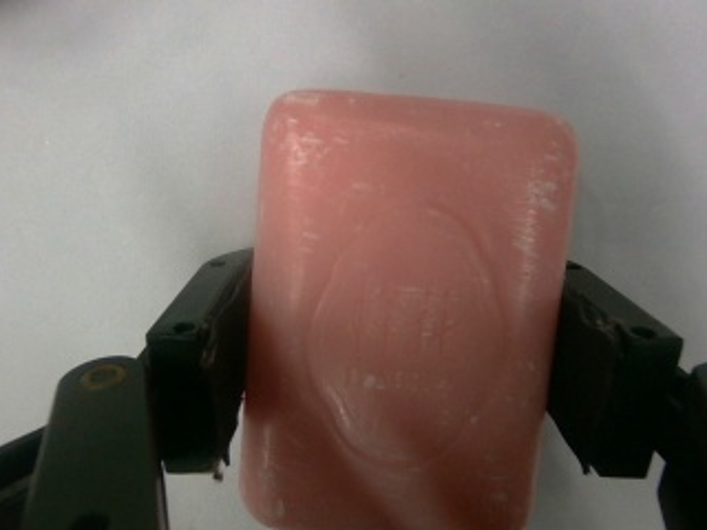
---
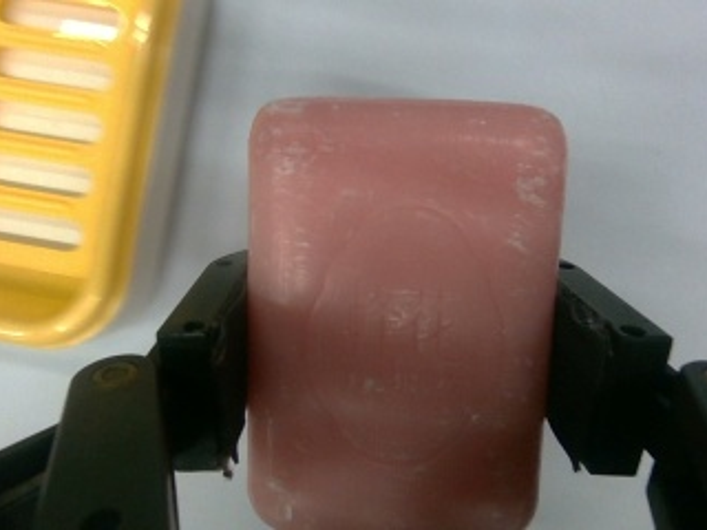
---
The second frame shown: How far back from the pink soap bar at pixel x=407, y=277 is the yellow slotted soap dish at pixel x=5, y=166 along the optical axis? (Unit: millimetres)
~84 mm
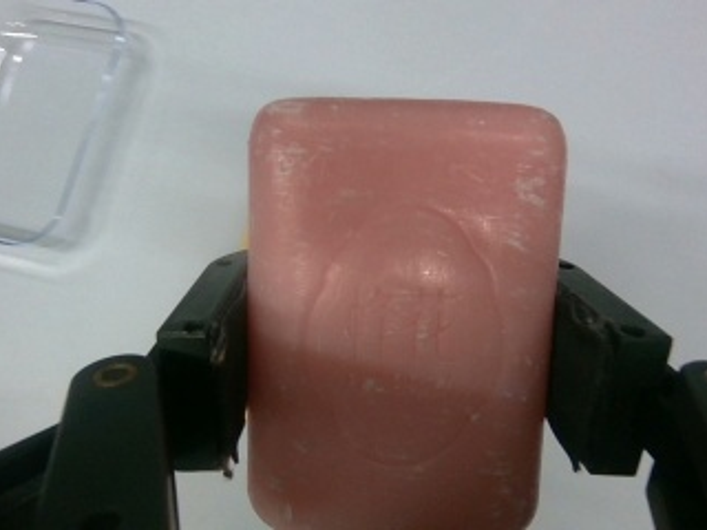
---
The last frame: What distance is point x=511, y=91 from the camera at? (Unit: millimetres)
~252 mm
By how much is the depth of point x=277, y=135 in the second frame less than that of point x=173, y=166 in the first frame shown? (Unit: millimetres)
39 mm
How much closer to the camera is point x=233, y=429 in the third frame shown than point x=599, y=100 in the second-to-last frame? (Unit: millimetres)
92 mm
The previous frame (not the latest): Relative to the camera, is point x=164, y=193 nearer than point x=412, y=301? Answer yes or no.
No
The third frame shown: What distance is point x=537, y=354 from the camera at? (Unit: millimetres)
~74 mm
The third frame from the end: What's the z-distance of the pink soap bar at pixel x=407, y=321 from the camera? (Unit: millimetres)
~70 mm
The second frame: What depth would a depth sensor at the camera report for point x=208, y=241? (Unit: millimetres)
~162 mm
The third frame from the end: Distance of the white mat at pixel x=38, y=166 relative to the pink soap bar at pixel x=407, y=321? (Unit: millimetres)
~91 mm
